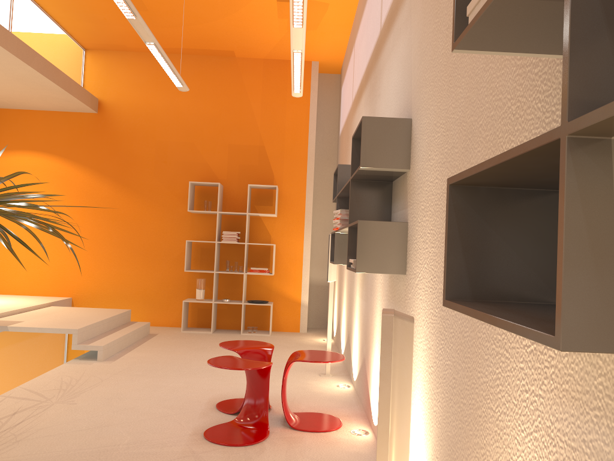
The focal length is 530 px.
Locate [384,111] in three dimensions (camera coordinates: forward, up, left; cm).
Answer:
(359, 80, -52)

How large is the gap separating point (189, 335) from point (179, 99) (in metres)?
3.30

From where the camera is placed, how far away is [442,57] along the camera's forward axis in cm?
216

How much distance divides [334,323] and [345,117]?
268 cm

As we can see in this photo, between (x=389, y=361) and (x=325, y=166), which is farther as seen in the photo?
(x=325, y=166)

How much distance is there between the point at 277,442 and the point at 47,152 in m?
5.99

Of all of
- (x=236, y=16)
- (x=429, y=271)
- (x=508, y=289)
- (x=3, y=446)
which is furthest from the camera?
(x=236, y=16)

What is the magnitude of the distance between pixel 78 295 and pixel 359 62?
16.3 ft

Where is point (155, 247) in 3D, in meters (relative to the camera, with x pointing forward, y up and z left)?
(7.45, -0.24, 2.12)

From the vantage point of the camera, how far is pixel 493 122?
5.09 ft

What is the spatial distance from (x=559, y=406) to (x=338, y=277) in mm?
5606

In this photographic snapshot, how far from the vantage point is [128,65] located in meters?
7.53

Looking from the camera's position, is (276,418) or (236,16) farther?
(236,16)

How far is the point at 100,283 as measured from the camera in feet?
24.3

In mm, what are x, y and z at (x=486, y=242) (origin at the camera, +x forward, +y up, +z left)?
(1086, -24, -367)

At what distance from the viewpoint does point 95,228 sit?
24.4 feet

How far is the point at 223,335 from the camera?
6.94 m

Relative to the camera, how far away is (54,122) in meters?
7.48

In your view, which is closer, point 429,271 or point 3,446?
point 429,271

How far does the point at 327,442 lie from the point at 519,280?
8.07 ft

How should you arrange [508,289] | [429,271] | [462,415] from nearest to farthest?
[508,289] → [462,415] → [429,271]

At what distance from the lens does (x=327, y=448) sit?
3.13 metres

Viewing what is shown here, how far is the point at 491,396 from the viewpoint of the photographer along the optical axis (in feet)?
4.82
